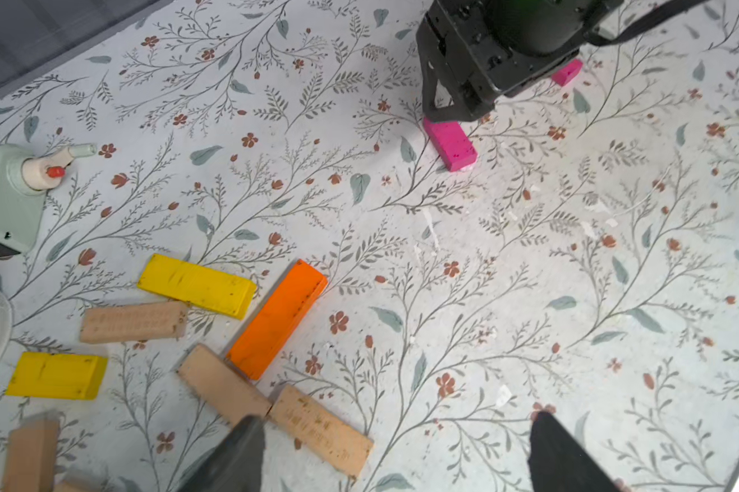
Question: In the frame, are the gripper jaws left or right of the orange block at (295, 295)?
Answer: right

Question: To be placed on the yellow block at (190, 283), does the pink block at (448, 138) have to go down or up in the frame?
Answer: down

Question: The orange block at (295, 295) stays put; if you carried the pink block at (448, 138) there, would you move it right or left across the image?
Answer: left

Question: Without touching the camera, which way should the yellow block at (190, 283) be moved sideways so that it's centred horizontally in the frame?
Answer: right

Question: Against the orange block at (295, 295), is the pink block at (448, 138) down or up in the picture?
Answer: up

